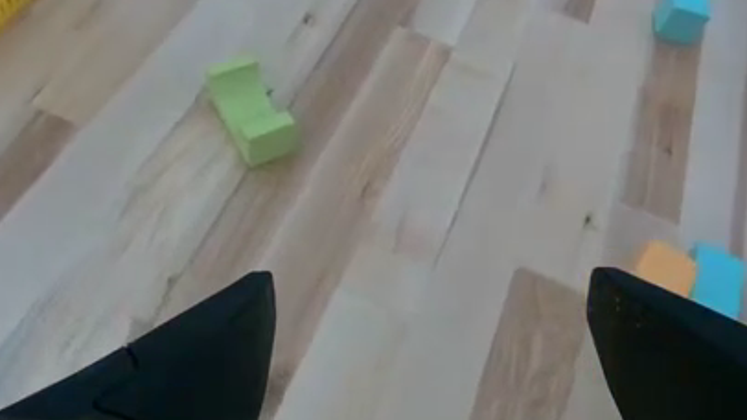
The vertical direction in the picture that takes the orange block at x=668, y=269 to the notched light green block at x=264, y=129 is up.
In this picture, the orange block at x=668, y=269 is positioned, with respect to the notched light green block at x=264, y=129, to the right.
